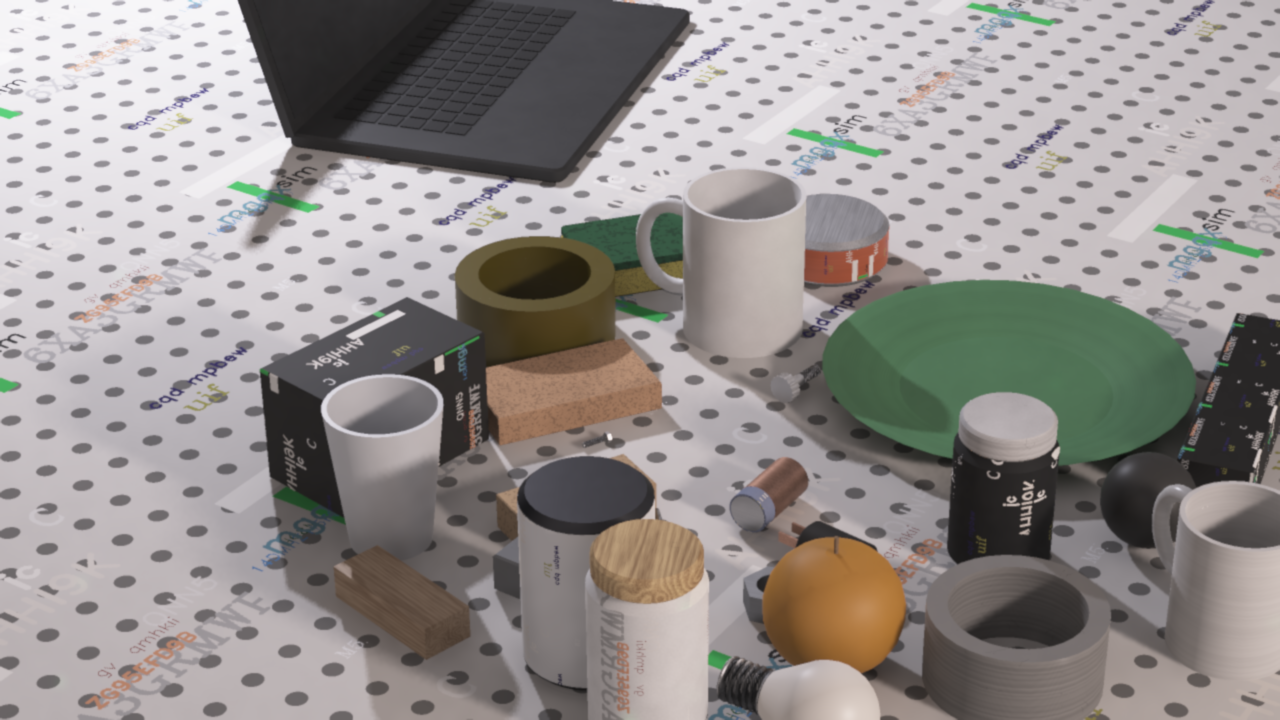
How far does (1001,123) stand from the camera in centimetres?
202.1

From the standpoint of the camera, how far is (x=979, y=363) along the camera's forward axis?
1.685 m

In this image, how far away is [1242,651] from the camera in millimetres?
1382

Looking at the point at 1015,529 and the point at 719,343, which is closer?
the point at 1015,529

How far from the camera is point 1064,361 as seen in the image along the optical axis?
1.687m

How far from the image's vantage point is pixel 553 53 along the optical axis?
211.9cm

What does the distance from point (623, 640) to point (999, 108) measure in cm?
88.2

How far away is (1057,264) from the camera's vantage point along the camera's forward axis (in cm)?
181.4

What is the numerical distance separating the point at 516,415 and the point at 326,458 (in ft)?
0.448

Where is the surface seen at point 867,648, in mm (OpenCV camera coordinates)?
(122, 155, 1362)

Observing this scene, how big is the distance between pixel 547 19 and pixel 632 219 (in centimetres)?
41.6

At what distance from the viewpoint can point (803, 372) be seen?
1659mm

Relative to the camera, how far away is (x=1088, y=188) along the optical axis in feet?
6.297

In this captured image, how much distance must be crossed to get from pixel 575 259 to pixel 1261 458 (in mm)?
481

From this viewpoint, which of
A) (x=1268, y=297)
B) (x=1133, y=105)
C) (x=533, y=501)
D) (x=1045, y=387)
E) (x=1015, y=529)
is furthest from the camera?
(x=1133, y=105)

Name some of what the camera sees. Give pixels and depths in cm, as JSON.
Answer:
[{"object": "cup", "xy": [386, 460], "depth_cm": 145.2}, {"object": "can", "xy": [843, 240], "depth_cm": 177.2}]

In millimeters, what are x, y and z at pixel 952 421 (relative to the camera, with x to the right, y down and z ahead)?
(199, 39, 1622)

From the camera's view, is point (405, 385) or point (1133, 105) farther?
point (1133, 105)
